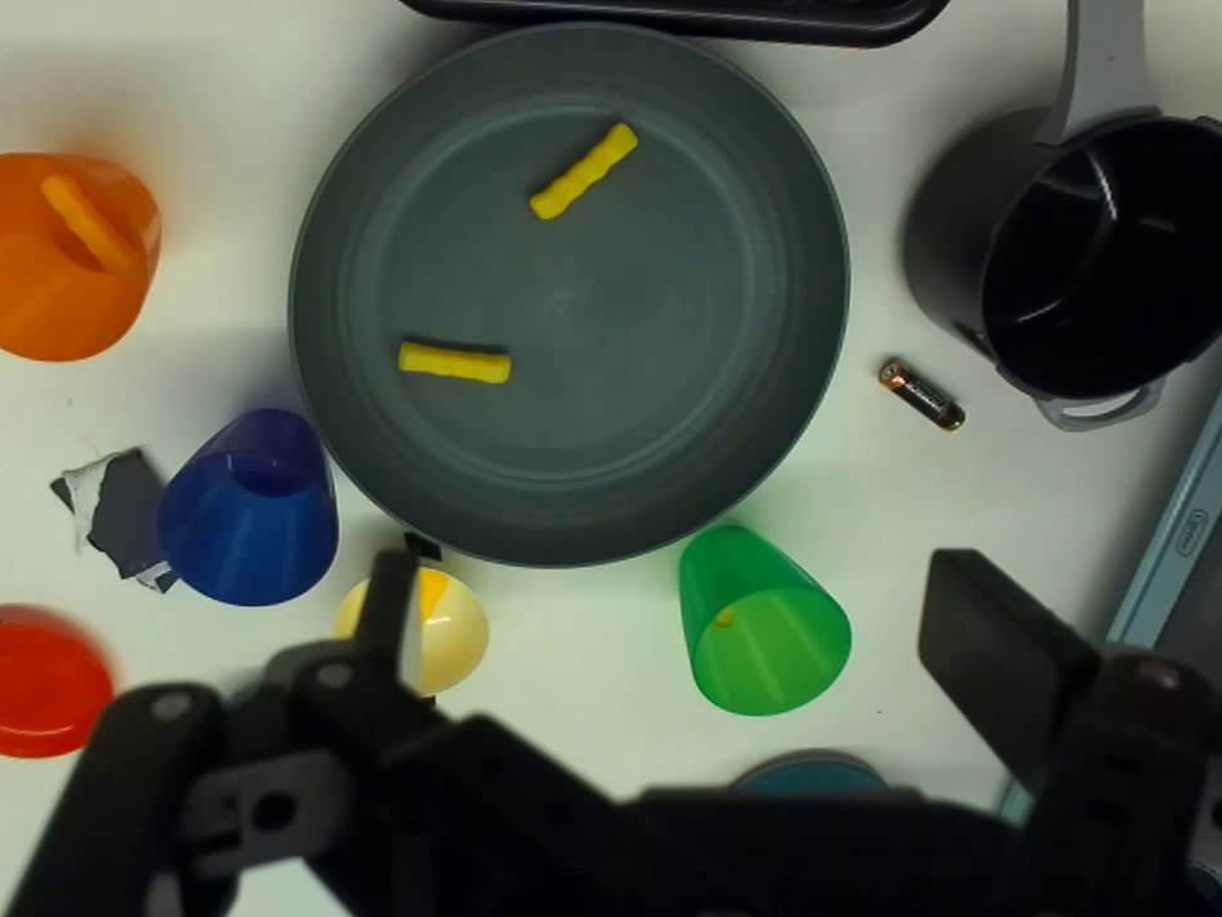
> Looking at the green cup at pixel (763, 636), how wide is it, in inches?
Approx. 3.8 in.
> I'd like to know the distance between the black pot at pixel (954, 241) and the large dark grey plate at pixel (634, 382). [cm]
Approx. 15.3 cm.
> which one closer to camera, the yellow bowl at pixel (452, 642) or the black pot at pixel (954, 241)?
The black pot.
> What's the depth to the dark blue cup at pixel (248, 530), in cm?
Approx. 41.7 cm.
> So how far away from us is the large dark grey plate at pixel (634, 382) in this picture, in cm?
Approx. 46.7 cm.
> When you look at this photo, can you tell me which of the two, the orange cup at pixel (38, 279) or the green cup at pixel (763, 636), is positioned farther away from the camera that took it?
The green cup.
